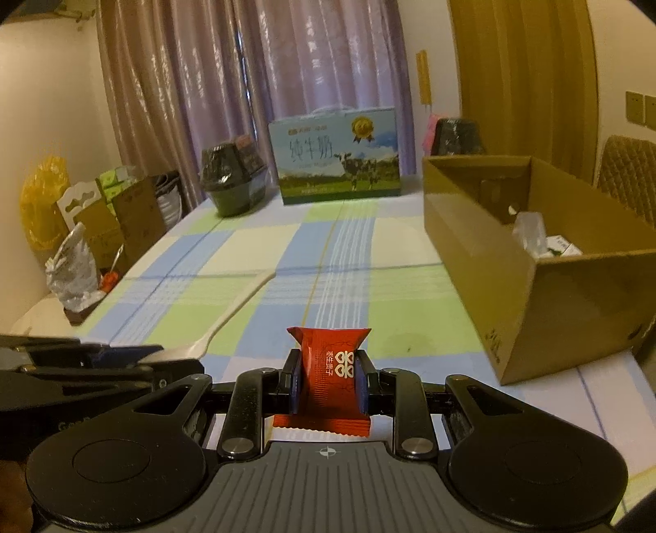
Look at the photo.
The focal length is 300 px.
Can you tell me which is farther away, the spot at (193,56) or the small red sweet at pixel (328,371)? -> the spot at (193,56)
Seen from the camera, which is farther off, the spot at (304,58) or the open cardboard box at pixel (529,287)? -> the spot at (304,58)
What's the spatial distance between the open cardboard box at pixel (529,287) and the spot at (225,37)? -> 1.75 m
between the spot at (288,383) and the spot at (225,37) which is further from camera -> the spot at (225,37)
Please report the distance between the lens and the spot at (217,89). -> 1.33 m
